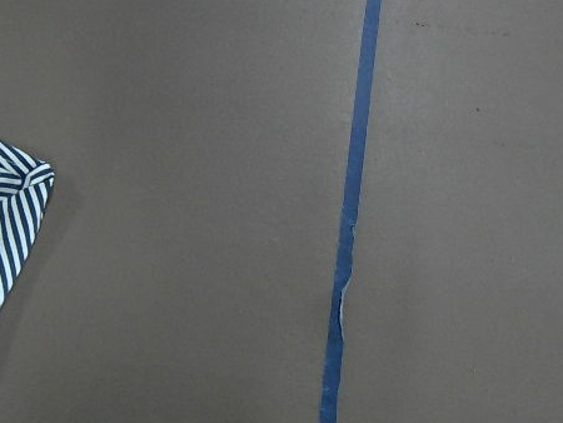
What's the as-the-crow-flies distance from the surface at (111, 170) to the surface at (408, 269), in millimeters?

Approximately 194mm.

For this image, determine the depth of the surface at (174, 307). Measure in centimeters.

Approximately 34.4cm.

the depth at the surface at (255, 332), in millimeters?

Approximately 342mm.

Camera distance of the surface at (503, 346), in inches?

Approximately 13.5in.

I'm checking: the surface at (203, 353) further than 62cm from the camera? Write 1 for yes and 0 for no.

0

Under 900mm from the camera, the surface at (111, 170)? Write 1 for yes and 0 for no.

1

